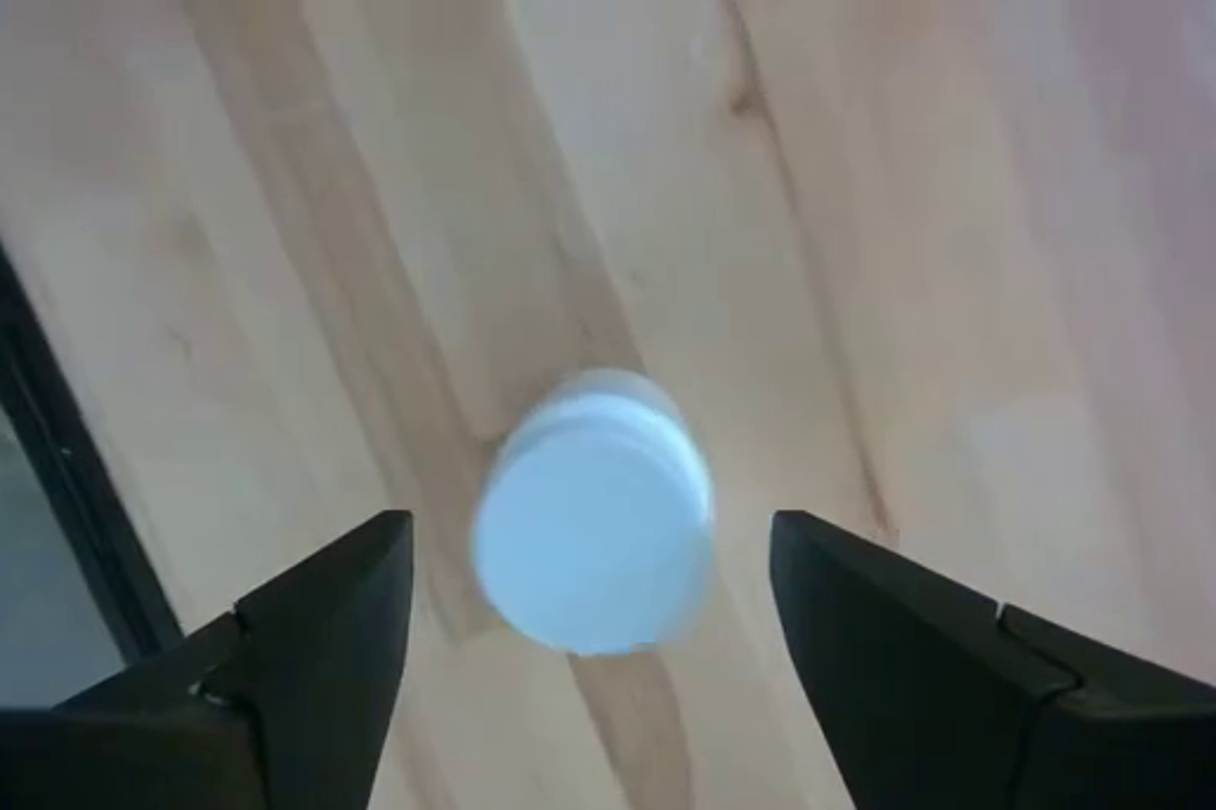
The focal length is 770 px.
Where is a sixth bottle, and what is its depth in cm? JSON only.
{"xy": [591, 513], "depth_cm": 11.8}
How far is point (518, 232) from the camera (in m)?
0.179
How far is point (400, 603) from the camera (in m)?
0.095
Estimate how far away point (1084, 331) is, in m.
0.167
